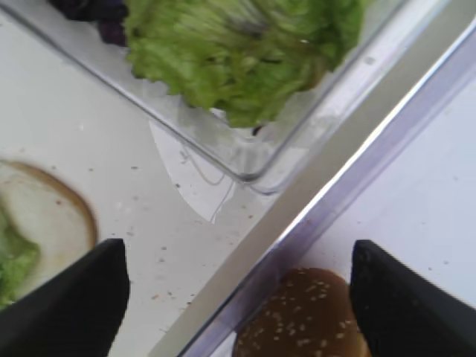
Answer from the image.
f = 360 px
| Wrist image vertical direction from the gripper's centerline for the sesame bun at (302,316) | down |
| gripper lateral delta to the sesame bun at (302,316) (cm; positive means left) | -2.9 |
| TCP approach offset of the sesame bun at (302,316) (cm) | 3.4 |
